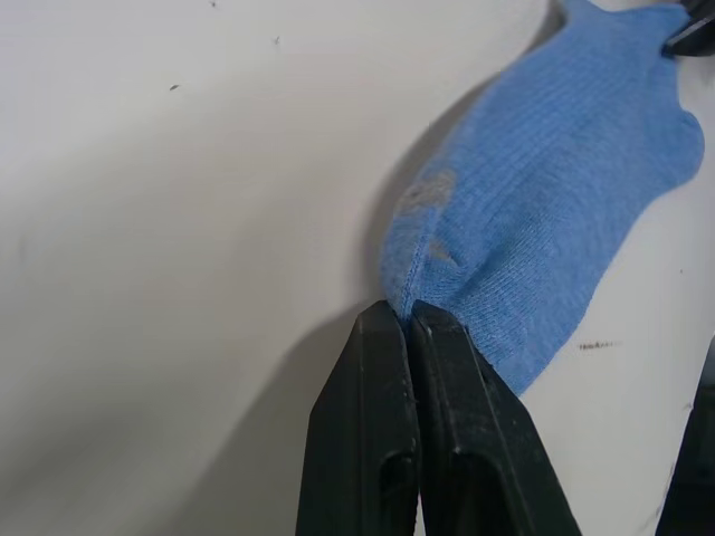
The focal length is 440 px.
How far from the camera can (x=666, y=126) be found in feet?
0.581

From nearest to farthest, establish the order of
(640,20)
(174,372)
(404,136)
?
(174,372), (404,136), (640,20)

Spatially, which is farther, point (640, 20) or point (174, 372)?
point (640, 20)

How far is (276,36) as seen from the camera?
0.364 ft

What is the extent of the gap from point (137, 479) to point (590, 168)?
14.0cm

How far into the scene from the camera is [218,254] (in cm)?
9.2

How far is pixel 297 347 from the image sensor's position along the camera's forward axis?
0.095 metres

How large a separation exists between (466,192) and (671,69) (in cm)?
15.5

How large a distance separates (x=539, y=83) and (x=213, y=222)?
4.03 inches

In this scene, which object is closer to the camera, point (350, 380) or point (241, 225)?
point (350, 380)

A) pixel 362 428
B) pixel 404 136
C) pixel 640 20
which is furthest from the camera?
pixel 640 20

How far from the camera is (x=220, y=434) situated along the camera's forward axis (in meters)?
0.084

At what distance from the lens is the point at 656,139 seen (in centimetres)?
16.9

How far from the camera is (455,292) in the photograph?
10.1cm

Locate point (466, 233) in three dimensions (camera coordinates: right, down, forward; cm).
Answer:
(2.6, -0.8, 10.5)

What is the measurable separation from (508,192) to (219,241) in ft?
0.241

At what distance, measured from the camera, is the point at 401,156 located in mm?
124

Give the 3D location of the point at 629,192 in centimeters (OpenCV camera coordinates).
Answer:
(9.3, -2.5, 14.9)

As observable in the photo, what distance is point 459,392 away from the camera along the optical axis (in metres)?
0.064

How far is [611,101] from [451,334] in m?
0.124

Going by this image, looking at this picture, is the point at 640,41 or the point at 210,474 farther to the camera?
the point at 640,41

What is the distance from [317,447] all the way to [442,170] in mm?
73

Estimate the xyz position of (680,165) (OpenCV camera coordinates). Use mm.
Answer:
(135, -42, 182)
